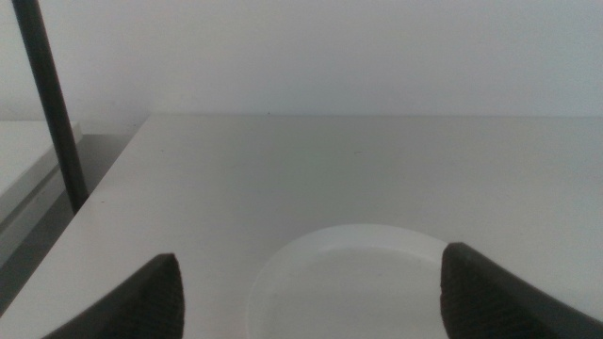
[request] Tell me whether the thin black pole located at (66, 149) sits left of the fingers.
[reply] yes
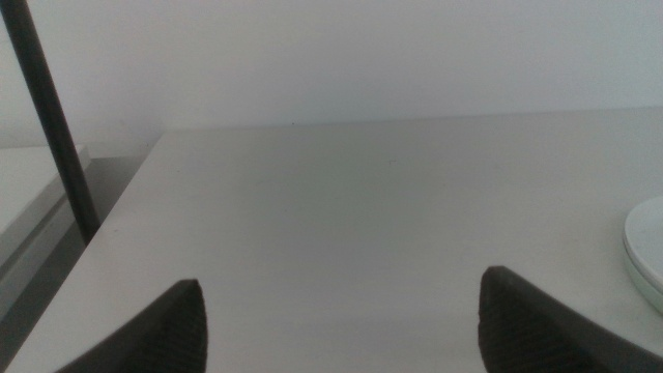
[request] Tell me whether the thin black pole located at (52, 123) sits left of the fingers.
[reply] yes
